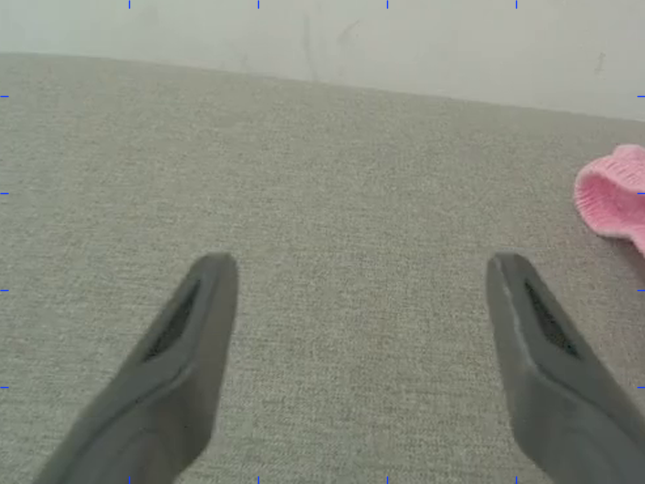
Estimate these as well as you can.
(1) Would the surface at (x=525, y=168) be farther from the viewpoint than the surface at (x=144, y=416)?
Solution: Yes
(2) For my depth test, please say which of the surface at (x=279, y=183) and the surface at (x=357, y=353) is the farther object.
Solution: The surface at (x=279, y=183)
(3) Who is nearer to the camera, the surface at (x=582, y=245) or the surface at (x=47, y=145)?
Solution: The surface at (x=582, y=245)
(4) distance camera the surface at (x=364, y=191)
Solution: About 312 millimetres
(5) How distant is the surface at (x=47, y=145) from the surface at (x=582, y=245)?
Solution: About 268 millimetres
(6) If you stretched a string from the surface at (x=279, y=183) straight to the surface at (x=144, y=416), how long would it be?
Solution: About 243 millimetres
